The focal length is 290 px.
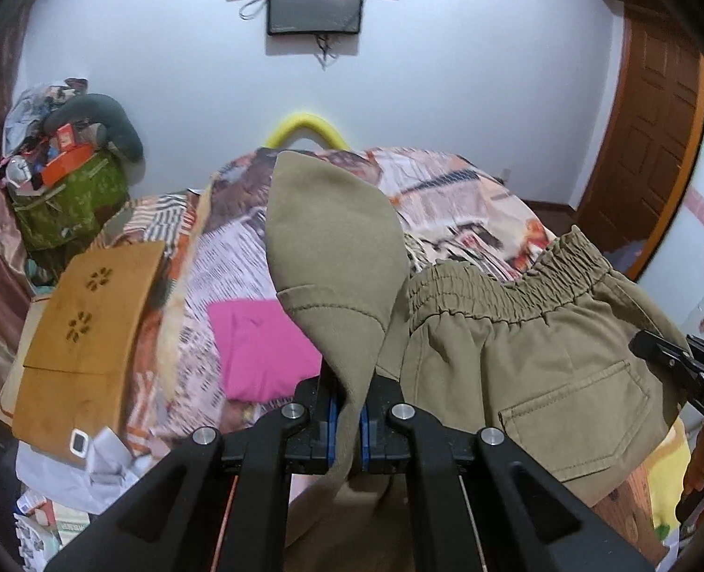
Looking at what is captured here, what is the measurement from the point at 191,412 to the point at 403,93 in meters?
1.474

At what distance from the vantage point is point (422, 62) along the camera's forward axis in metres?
1.049

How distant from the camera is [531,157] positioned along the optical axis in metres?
1.523

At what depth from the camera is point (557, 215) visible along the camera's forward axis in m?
1.824

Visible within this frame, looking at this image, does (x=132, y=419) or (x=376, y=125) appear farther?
(x=376, y=125)

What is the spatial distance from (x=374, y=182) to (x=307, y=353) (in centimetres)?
42.6

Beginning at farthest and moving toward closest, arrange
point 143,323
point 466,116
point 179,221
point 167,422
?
point 466,116, point 179,221, point 143,323, point 167,422

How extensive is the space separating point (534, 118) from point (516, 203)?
54.27 inches

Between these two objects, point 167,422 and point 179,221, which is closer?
point 167,422

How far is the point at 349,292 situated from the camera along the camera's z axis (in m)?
0.095

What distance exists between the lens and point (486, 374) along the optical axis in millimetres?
135

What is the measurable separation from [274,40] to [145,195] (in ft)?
3.420

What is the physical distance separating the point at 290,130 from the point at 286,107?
4.43 inches

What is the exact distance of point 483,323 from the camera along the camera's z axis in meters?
0.153

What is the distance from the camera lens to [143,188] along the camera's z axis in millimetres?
1191

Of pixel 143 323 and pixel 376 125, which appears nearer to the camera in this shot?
pixel 143 323

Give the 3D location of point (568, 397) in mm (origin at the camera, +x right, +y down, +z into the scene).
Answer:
(116, 60, 112)

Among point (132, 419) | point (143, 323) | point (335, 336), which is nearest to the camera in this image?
point (335, 336)

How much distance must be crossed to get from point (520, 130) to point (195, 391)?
1.967 meters

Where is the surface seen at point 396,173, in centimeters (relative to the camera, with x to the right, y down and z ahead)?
(10.7, -26.7, 64.1)

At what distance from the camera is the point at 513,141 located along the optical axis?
1.425 metres

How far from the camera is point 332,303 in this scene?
9.0 centimetres

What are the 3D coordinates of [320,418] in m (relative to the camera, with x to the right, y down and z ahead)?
(-0.009, 0.036, 0.073)
